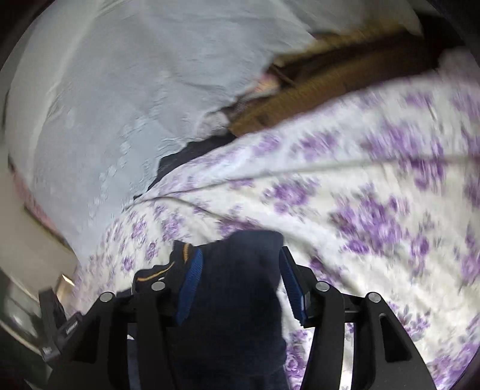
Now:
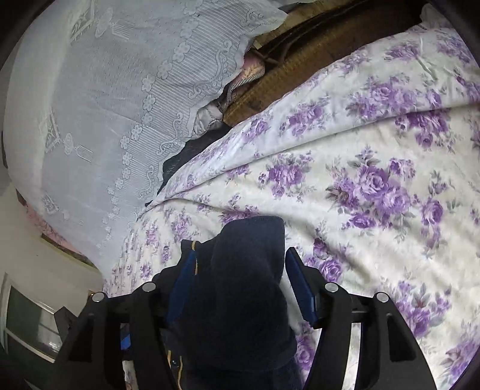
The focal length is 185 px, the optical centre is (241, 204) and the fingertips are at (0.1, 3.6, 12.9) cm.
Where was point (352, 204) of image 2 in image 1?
[350, 231]
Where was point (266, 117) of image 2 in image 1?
[279, 136]
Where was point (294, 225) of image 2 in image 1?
[293, 243]
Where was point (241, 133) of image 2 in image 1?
[250, 146]
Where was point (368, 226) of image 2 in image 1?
[362, 252]
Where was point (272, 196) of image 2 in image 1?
[274, 213]
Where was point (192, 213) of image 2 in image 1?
[186, 215]
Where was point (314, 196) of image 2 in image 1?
[315, 218]
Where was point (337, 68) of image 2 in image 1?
[354, 103]
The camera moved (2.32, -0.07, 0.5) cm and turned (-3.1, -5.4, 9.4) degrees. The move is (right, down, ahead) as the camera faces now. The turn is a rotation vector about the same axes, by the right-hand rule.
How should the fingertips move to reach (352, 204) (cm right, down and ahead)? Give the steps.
Match in image 1: (350, 231)
Lens distortion: too large to triangulate
Depth by eye ≈ 12.5 cm
Right of the camera ≈ 8.7 cm
Down from the camera ≈ 0.0 cm
Offset = (right, down, depth) - fingertips = (8.7, 0.0, 12.5) - (0.1, 3.6, 12.9) = (8.6, -3.6, -0.4) cm
Would the fingertips close on that exact spot? no
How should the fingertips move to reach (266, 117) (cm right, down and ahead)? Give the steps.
Match in image 1: (279, 136)
Lens distortion: small
Corrected for the turn = (279, 136) rotated by (3.1, 5.4, -9.4) degrees = (285, 116)
Disparity in x = 285 - 266 = 19 px
Pixels from centre = 285 - 241 = 44 px
Depth = (focal length × move right - pixels from centre × move ahead) / disparity = (185 × 2.32 - 44 × 0.5) / 19 = (429.2 - 22) / 19 = 407.2 / 19 = 21.4 cm
Right of the camera ≈ 3.2 cm
Down from the camera ≈ -11.0 cm
Offset = (right, down, depth) - fingertips = (3.2, -11.0, 21.4) - (0.1, 3.6, 12.9) = (3.1, -14.6, 8.5) cm
Would the fingertips close on that exact spot? no
